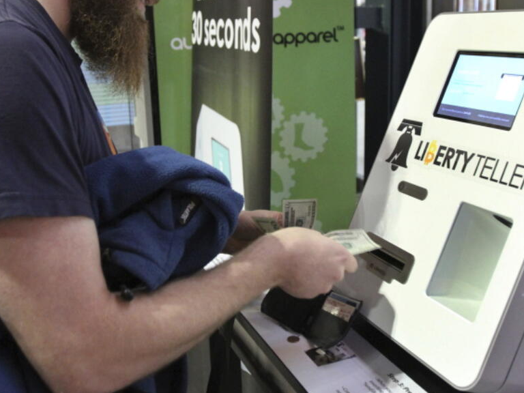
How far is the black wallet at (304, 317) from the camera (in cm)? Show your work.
Endpoints: (267, 292), (349, 330)
Physical size ≈ 15.7 cm
Size in pixels = √((349 - 267)² + (330 - 292)²) = 90 px
Focal length ≈ 590 px
Distance = focal length · physical size / size in pixels = 590 · 15.7 / 90 = 102.9 cm
